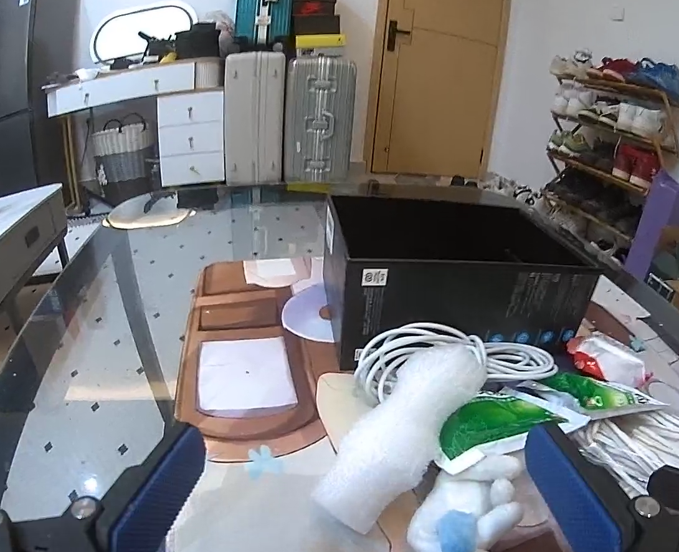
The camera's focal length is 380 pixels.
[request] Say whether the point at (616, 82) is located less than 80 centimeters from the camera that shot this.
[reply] No.
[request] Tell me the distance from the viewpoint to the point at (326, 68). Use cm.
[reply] 167.1 centimeters.
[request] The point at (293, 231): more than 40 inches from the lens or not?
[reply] No.
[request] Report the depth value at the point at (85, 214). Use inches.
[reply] 69.6 inches.
